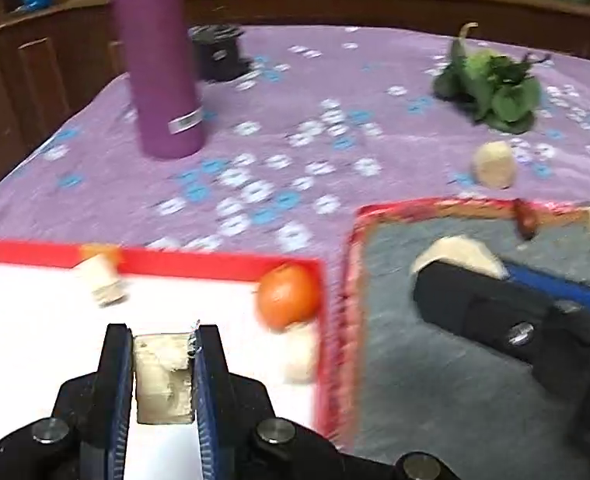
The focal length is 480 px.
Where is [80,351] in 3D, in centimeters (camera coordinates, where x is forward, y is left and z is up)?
(24.1, 11.5, -6.3)

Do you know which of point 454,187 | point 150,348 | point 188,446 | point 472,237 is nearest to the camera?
point 150,348

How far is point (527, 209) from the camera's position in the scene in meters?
0.327

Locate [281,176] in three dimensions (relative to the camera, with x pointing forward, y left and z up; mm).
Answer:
(397, 11, 52)

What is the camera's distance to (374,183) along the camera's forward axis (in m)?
0.388

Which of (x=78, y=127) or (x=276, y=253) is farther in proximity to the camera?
(x=78, y=127)

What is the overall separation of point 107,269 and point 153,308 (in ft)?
0.117

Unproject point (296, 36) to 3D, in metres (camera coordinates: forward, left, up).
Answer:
(0.714, -0.015, 0.316)

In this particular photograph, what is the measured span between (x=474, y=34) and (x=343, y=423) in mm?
1397

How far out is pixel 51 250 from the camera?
280 millimetres

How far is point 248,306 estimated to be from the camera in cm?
27.5

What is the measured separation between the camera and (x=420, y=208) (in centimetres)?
34.2

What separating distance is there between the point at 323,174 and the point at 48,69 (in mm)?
1344

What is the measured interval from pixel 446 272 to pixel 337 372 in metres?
0.125

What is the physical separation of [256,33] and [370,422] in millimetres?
663

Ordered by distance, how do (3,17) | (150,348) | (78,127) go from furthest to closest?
(3,17), (78,127), (150,348)

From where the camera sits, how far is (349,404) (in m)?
0.225

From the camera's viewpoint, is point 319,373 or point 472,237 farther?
point 472,237

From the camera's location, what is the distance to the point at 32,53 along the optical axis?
1286 mm

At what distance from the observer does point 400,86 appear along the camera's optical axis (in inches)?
21.87

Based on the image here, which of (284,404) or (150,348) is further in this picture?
(284,404)

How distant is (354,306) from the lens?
0.901 feet

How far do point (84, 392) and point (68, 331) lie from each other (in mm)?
185
